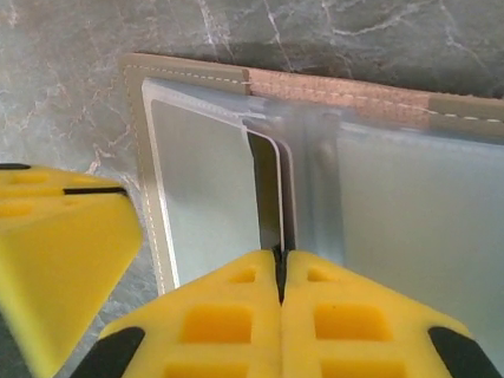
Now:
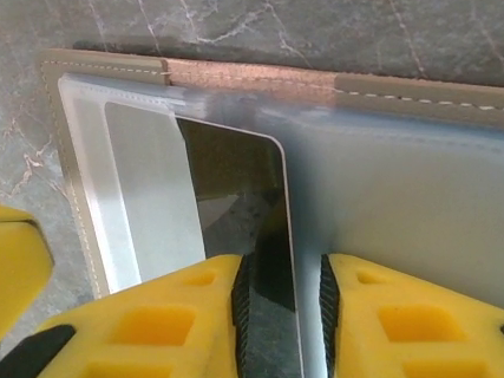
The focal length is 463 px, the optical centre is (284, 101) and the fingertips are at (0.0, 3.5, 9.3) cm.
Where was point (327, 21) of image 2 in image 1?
out of view
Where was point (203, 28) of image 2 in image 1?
[342, 20]
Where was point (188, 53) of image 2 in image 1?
[316, 46]
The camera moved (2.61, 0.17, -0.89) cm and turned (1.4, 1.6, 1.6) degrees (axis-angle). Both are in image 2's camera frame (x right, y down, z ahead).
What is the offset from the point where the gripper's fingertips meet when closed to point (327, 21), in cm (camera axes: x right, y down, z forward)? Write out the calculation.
Same point in image 1: out of view, so can't triangulate
Estimated depth ≈ 8.2 cm
Right of the camera = (x - centre x) · depth / focal length = (327 - 284) · 8.2 / 463 = 0.8 cm
Down from the camera = (y - centre y) · depth / focal length = (21 - 101) · 8.2 / 463 = -1.4 cm
From the fingertips = (right, down, depth) - fingertips = (0.8, -1.4, 8.2) - (0.0, 3.5, 9.3) = (0.8, -4.9, -1.1) cm
Between the fingers? no
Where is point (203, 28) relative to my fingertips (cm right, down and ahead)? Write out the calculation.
Same point in image 1: (342, 20)
Lens distortion: small
Corrected for the turn = (342, 20) rotated by (-1.4, -1.6, -1.6) degrees = (327, 30)
Disparity in x = 327 - 203 = 124 px
Pixels from centre = 327 - 284 = 43 px
Depth = (focal length · move right - pixels from centre · move ahead) / disparity = (463 · 2.61 - 43 · (-0.89)) / 124 = (1208.43 - (-38.27)) / 124 = 1246.7 / 124 = 10.1 cm
Right of the camera = (x - centre x) · depth / focal length = (203 - 284) · 10.1 / 463 = -1.8 cm
Down from the camera = (y - centre y) · depth / focal length = (28 - 101) · 10.1 / 463 = -1.6 cm
From the fingertips = (right, down, depth) - fingertips = (-1.8, -1.6, 10.1) - (0.0, 3.5, 9.3) = (-1.8, -5.1, 0.8) cm
Between the fingers? no
